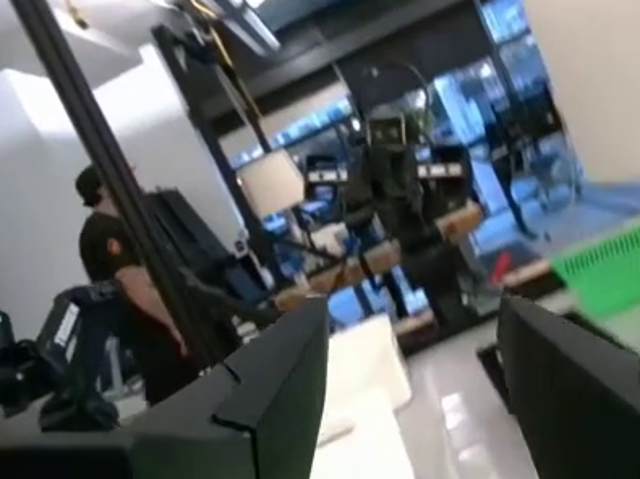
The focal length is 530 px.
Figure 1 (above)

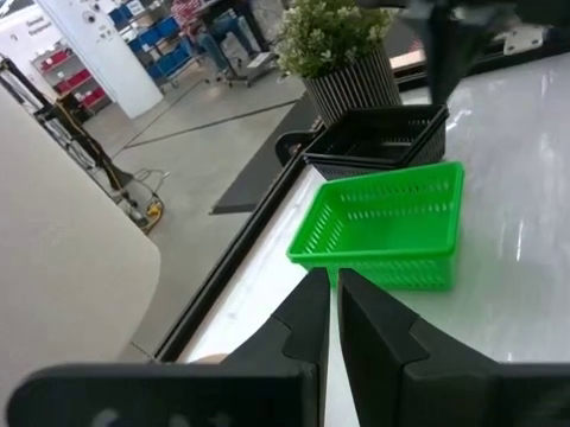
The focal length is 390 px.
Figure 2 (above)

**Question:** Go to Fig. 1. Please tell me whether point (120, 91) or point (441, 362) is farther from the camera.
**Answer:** Point (120, 91).

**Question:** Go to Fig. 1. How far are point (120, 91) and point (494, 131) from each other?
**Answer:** Approximately 2.97 m.

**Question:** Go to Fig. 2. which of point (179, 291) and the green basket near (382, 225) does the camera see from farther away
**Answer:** Point (179, 291).

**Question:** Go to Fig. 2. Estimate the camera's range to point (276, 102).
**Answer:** Approximately 3.64 m.

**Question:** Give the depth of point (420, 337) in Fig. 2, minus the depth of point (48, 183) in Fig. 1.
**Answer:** -4.06 m.

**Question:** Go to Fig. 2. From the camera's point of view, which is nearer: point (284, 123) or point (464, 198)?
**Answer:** Point (464, 198).

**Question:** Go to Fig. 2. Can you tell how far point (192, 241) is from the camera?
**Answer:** Approximately 2.43 m.

